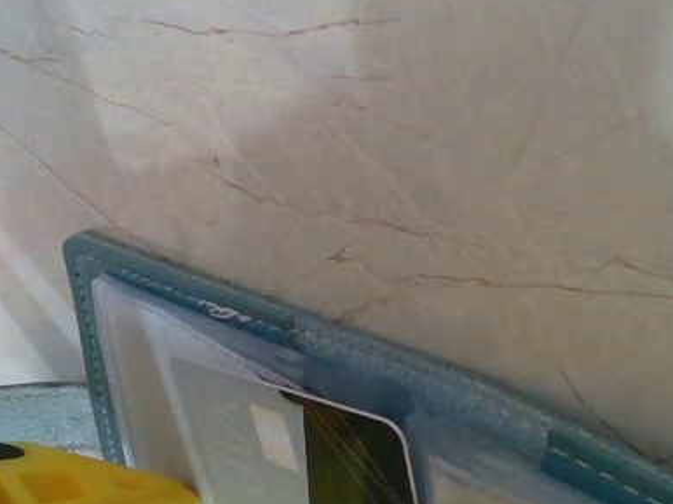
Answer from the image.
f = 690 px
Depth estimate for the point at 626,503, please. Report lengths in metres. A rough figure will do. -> 0.08 m.
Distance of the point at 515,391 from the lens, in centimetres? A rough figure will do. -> 9 cm.
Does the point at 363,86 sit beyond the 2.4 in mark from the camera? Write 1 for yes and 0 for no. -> 1
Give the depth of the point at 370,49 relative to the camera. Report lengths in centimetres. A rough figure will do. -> 9 cm.
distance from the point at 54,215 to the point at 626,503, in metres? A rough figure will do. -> 0.12 m.
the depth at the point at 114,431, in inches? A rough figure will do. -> 6 in.
